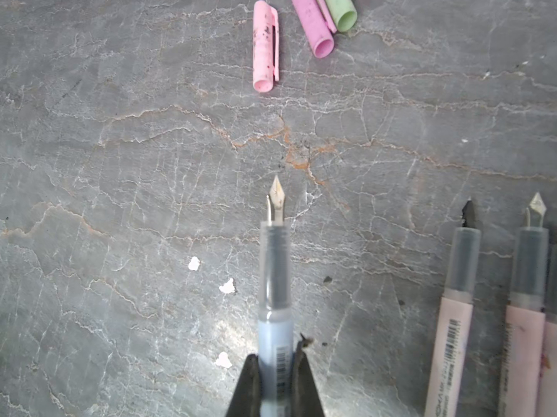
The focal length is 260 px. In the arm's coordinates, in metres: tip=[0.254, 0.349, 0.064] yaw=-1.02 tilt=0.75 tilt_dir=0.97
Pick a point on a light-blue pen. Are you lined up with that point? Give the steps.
Light-blue pen: pixel (271, 345)
Where the gripper would land if lowered straight down: (308, 342)
Error right in the image ≈ 0.004 m
Error up in the image ≈ 0.012 m
Image right, in the arm's axes = (cos(yaw), sin(yaw)) = (cos(-1.02), sin(-1.02)) = (0.523, -0.852)
Image up, in the arm's axes = (-sin(yaw), cos(yaw)) = (0.852, 0.523)
Move = error right · image right + error up · image up = 0.004 · (0.523, -0.852) + 0.012 · (0.852, 0.523) = (0.012, 0.003) m
Target = tip + move = (0.254, 0.349) + (0.012, 0.003) = (0.266, 0.352) m
Length of the move = √(0.012² + 0.003²) = 0.012 m
Lined up (within 0.02 m)? 0.012 < 0.02, so yes
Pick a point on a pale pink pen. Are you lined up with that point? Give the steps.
Pale pink pen: pixel (266, 44)
Where the gripper would land if lowered straight down: (308, 342)
Error right in the image ≈ -0.020 m
Error up in the image ≈ 0.174 m
Image right, in the arm's axes = (cos(yaw), sin(yaw)) = (cos(-1.02), sin(-1.02)) = (0.523, -0.852)
Image up, in the arm's axes = (-sin(yaw), cos(yaw)) = (0.852, 0.523)
Move = error right · image right + error up · image up = -0.020 · (0.523, -0.852) + 0.174 · (0.852, 0.523) = (0.138, 0.108) m
Target = tip + move = (0.254, 0.349) + (0.138, 0.108) = (0.392, 0.457) m
Length of the move = √(0.138² + 0.108²) = 0.175 m
Lined up (within 0.02 m)? 0.175 ≥ 0.02, so no
